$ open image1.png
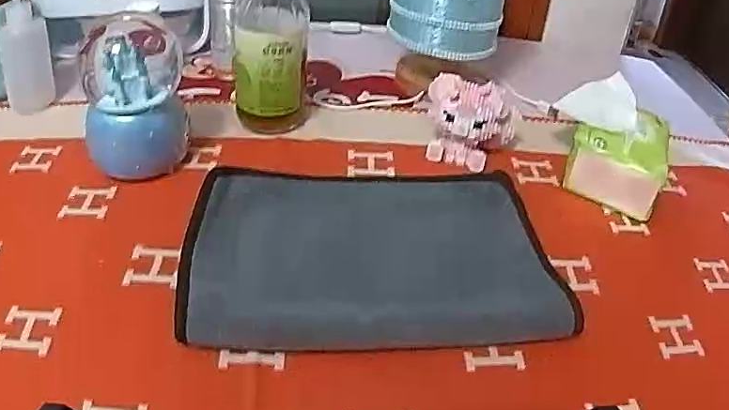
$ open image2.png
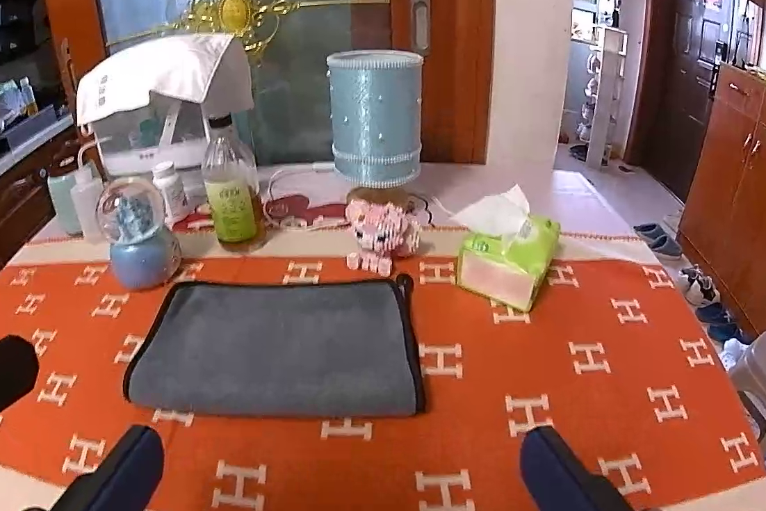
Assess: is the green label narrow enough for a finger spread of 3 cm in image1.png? no
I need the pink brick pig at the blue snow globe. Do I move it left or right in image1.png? left
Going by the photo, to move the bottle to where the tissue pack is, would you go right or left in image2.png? right
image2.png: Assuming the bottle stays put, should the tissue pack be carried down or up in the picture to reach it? up
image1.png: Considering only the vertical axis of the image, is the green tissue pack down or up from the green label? down
